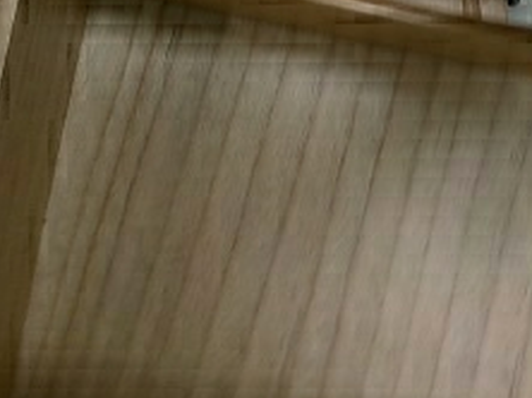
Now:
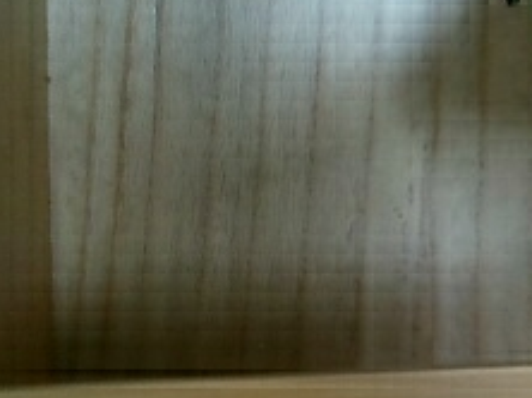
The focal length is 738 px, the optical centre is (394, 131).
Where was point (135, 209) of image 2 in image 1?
[82, 320]
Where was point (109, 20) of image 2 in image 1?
[95, 186]
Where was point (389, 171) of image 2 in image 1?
[265, 327]
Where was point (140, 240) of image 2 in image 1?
[80, 342]
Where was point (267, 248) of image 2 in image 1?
[166, 364]
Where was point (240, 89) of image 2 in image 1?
[174, 250]
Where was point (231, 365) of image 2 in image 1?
out of view
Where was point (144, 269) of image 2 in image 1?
[79, 363]
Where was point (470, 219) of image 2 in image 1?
[315, 372]
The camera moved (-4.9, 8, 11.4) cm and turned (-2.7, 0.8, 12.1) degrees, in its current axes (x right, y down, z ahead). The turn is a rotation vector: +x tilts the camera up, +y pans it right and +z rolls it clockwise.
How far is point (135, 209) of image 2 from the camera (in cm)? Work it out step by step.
Match in image 1: (82, 320)
Lens distortion: small
Corrected for the turn = (82, 320) rotated by (2.7, -0.8, -12.1) degrees = (117, 346)
Parallax in y = 346 - 209 = 137 px
Pixels from centre = 346 - 131 = 215 px
Depth = (focal length * move down - pixels from centre * move ahead) / parallax = (738 * 8 - 215 * 11.4) / 137 = (5904 - 2451) / 137 = 3453 / 137 = 25.2 cm
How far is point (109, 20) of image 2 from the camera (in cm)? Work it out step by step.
Match in image 1: (95, 186)
Lens distortion: small
Corrected for the turn = (95, 186) rotated by (2.7, -0.8, -12.1) degrees = (99, 214)
Parallax in y = 214 - 20 = 194 px
Pixels from centre = 214 - 131 = 83 px
Depth = (focal length * move down - pixels from centre * move ahead) / parallax = (738 * 8 - 83 * 11.4) / 194 = (5904 - 946.2) / 194 = 4957.8 / 194 = 25.6 cm
